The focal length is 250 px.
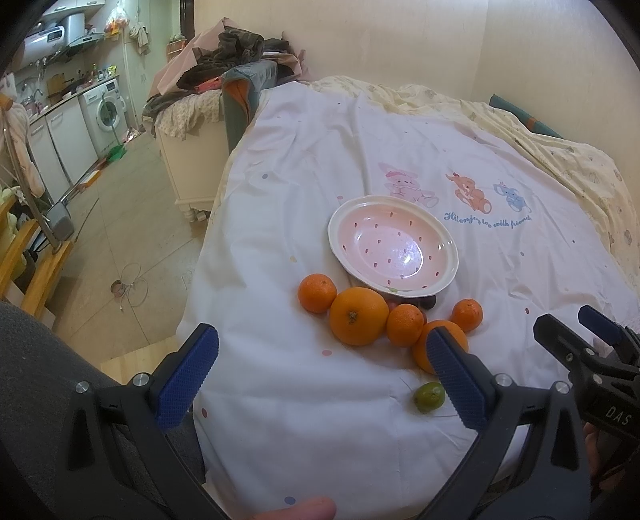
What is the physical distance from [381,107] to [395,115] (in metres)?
0.114

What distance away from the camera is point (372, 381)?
0.712ft

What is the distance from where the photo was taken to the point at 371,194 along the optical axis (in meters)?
0.434

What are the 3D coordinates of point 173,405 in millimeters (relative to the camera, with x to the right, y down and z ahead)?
(-50, 50, 61)

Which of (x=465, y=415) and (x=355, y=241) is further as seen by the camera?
(x=355, y=241)

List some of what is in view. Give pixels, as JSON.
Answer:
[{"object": "washing machine", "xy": [105, 109]}]

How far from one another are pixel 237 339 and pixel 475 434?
27.4 cm

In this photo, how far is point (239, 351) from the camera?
22.3 cm

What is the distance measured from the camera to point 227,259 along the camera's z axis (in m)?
0.304

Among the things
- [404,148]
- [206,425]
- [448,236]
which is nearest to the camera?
[206,425]

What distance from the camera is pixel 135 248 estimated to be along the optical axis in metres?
0.930

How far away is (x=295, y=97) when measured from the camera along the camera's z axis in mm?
630

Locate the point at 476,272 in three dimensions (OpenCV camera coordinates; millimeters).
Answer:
(243, 25, 334)

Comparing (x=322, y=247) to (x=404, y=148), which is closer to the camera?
(x=322, y=247)

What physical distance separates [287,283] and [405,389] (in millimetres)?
179

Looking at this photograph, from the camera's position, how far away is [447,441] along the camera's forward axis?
16.8 centimetres

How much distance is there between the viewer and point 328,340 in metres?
0.251

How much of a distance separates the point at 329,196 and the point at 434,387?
1.087 ft
